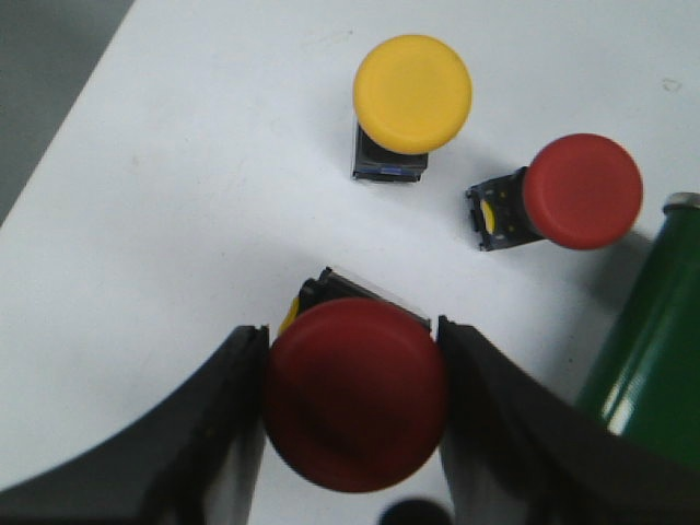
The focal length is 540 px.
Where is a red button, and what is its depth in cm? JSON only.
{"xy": [582, 186], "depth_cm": 17.2}
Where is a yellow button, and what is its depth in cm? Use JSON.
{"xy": [411, 95], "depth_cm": 17.0}
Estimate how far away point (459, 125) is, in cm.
17.2
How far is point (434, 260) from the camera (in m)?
0.245
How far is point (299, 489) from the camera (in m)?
0.238
